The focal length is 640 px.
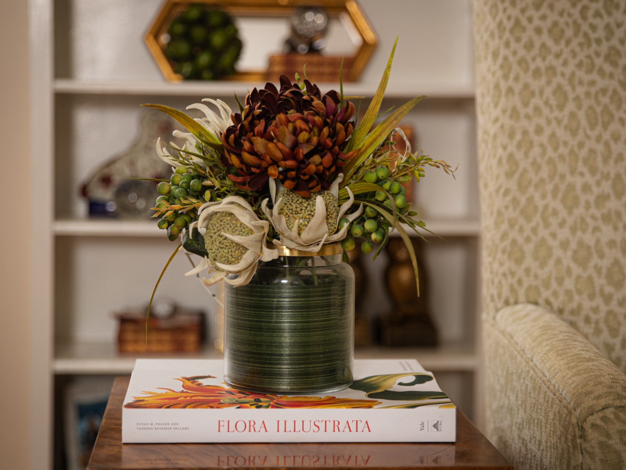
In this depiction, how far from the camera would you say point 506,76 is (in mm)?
1154

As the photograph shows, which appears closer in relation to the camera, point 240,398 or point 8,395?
point 240,398

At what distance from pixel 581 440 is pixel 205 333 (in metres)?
1.46

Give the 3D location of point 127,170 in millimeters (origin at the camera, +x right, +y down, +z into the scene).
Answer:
(-539, -188, 1859)

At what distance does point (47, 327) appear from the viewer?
1753mm

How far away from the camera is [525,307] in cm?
109

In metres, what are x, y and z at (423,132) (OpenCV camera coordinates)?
(0.36, -0.33, 2.05)

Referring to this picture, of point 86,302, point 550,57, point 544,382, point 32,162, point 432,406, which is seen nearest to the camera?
point 432,406

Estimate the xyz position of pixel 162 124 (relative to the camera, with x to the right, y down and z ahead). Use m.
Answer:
(-0.44, -0.33, 1.88)

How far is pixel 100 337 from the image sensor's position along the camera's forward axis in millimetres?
2039

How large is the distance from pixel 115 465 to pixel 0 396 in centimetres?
140

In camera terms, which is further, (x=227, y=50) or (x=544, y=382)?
(x=227, y=50)

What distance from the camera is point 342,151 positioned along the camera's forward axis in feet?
2.32

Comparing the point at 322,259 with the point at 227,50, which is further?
the point at 227,50

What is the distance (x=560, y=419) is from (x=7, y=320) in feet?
5.08

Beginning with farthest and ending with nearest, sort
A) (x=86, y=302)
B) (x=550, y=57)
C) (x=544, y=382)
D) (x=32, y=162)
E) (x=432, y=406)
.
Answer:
(x=86, y=302)
(x=32, y=162)
(x=550, y=57)
(x=544, y=382)
(x=432, y=406)

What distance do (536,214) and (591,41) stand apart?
1.11 ft

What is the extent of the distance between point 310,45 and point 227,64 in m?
0.25

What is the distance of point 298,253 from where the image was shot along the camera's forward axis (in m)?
0.69

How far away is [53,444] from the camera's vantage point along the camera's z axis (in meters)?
1.86

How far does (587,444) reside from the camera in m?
0.72

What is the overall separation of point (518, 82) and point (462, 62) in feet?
3.10

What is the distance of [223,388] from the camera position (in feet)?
2.41
